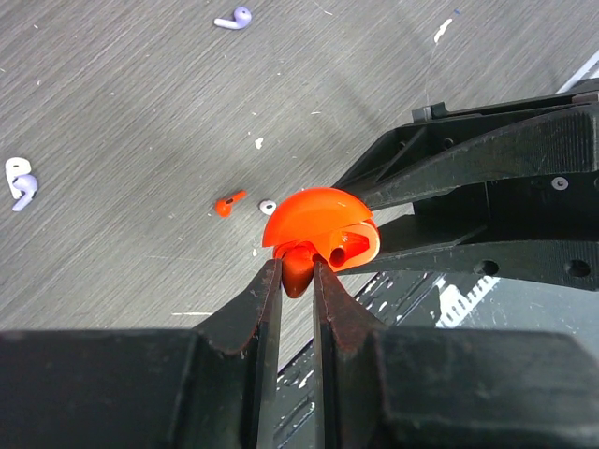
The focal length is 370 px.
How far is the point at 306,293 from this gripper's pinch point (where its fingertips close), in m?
0.244

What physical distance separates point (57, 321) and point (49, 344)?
13.90 inches

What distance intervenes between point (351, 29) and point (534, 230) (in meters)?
0.288

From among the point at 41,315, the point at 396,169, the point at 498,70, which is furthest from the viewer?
the point at 498,70

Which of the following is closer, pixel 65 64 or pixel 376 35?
pixel 65 64

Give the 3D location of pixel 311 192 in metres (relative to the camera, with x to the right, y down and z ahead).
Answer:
(0.005, -0.014, 0.148)

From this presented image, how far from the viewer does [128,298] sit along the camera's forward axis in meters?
0.336

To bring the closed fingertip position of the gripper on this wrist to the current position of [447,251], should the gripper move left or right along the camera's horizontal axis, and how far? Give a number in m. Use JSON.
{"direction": "right", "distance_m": 0.068}

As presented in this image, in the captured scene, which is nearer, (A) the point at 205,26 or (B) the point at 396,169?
(B) the point at 396,169

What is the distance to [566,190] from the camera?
146 millimetres

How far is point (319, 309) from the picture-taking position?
3.80 inches

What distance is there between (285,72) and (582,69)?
384mm

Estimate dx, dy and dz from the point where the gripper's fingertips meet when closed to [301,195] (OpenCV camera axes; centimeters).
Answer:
(0.3, -2.9, -0.2)

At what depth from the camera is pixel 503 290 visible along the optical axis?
464mm

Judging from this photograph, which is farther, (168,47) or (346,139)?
(346,139)

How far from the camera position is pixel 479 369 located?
0.033m

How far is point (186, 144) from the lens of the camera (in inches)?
13.06

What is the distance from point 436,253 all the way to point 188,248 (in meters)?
0.246

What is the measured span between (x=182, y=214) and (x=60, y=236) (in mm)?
102

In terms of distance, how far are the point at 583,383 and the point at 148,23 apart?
367 mm

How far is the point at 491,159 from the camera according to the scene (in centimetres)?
14.2

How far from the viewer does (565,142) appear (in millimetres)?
126

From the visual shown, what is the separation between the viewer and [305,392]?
403mm

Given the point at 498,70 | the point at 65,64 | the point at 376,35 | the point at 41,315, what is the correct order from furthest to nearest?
the point at 498,70 > the point at 376,35 > the point at 41,315 > the point at 65,64

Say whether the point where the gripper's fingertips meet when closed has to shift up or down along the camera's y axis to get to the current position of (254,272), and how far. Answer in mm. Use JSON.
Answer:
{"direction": "down", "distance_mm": 30}

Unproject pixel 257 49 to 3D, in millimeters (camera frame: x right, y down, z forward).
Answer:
(-39, -164, 338)

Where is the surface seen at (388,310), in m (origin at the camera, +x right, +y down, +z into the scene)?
(0.102, 0.096, 0.419)
